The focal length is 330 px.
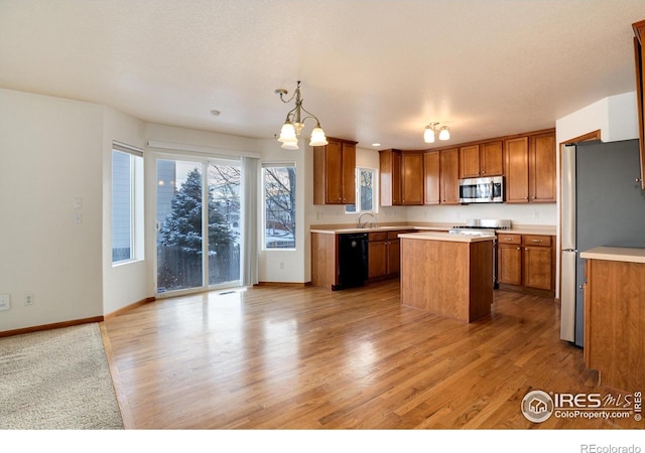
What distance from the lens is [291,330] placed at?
11.0 feet

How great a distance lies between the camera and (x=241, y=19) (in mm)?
2066

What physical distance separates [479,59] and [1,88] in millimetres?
4433

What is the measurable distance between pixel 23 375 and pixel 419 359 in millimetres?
3046

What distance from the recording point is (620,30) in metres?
2.22

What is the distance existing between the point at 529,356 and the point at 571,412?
795 mm

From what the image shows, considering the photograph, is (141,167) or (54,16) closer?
(54,16)

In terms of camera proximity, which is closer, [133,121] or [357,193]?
[133,121]

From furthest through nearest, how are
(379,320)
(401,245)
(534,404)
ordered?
(401,245) > (379,320) > (534,404)

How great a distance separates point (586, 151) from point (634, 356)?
158 centimetres

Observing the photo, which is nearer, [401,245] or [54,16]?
[54,16]

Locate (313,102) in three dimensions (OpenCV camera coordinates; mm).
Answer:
(-95, -1380, 3629)

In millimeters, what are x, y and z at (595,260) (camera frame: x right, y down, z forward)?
(1903, 236, 2285)

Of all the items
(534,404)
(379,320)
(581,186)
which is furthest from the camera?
(379,320)

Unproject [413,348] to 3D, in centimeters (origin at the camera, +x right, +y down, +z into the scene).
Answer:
(80, 108, 289)

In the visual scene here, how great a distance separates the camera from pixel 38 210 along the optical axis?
341 cm

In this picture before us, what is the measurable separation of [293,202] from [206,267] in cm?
171

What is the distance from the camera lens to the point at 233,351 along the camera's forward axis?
284cm

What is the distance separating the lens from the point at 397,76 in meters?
2.93

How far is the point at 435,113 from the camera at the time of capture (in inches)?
159

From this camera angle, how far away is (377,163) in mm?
6594

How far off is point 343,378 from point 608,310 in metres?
1.88

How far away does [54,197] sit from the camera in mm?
3488
